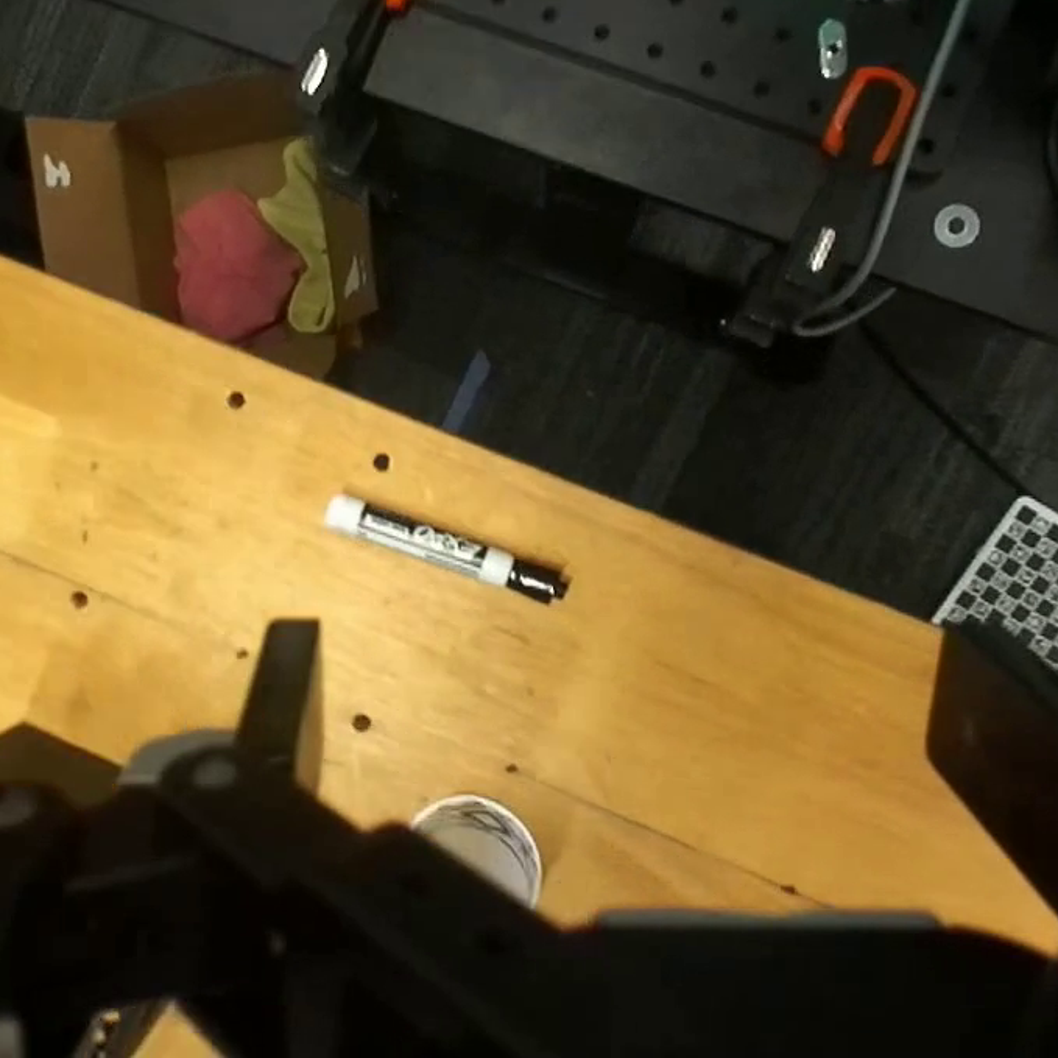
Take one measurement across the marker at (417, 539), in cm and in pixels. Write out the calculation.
Actual span: about 12.1 cm
Opposite edges: (327, 508), (566, 590)
Span in pixels = sqrt((566 - 327)^2 + (590 - 508)^2) = 253 px
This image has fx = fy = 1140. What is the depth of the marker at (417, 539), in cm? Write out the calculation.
Depth = focal length * actual span / span in pixels = 1140 * 12.1 / 253 = 54.5 cm
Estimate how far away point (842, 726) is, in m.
0.54
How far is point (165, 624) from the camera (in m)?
0.58
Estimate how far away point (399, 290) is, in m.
1.43
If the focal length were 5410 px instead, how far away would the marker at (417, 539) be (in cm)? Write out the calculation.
Depth = focal length * actual span / span in pixels = 5410 * 12.1 / 253 = 258.7 cm
